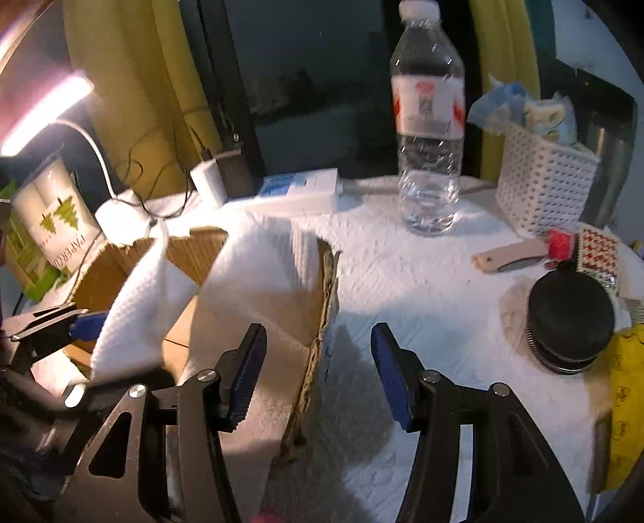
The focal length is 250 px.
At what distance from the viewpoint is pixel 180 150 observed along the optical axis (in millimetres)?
469

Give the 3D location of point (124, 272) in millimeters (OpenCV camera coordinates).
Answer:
(-232, 12, 230)

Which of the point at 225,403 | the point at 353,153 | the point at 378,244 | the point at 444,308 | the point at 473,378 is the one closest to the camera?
the point at 225,403

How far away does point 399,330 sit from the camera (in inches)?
6.68

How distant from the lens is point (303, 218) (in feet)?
0.950

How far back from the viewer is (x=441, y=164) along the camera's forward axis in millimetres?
179

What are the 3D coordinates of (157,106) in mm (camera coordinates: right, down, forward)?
(-342, -334, 366)

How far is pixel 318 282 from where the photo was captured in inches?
6.07

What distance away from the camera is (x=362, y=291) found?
200 millimetres

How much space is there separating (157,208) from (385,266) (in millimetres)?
412

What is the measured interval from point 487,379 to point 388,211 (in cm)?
20.7

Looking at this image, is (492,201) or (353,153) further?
(353,153)

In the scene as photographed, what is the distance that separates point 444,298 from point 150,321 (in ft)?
0.702

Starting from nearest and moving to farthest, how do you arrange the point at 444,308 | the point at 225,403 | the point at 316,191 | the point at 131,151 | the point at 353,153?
1. the point at 225,403
2. the point at 444,308
3. the point at 316,191
4. the point at 131,151
5. the point at 353,153

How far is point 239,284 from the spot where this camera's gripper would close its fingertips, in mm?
59

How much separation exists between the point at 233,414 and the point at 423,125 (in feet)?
0.693

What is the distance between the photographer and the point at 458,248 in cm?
21.4

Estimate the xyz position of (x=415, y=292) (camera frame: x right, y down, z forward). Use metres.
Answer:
(0.079, 0.024, 0.190)

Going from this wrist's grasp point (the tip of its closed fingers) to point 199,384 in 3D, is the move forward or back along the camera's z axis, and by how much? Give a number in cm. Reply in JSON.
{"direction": "back", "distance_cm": 5.9}

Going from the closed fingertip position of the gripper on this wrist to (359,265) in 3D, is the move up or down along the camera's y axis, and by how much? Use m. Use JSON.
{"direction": "up", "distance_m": 0.035}

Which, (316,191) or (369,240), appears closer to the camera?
(369,240)

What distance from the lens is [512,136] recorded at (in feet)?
0.597

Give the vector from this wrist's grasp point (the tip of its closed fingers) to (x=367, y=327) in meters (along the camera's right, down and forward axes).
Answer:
(0.035, 0.011, 0.047)

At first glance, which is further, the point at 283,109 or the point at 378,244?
the point at 283,109

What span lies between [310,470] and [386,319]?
0.120 metres

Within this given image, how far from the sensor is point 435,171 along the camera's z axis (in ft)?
0.611

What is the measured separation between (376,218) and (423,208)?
0.061 metres
